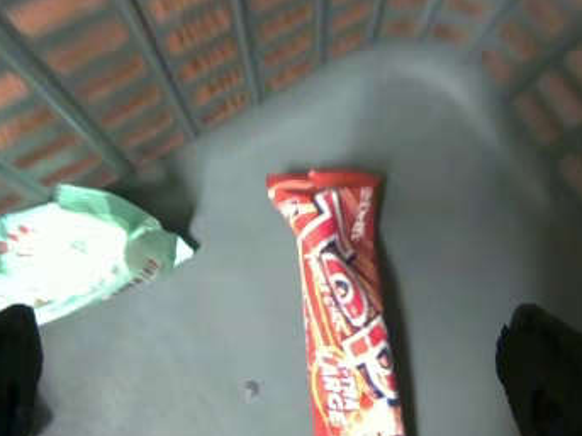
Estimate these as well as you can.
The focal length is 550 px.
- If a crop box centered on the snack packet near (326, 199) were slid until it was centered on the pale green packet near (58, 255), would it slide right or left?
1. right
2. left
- 2. left
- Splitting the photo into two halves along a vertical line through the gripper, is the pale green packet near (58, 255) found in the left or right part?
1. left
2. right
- 1. left
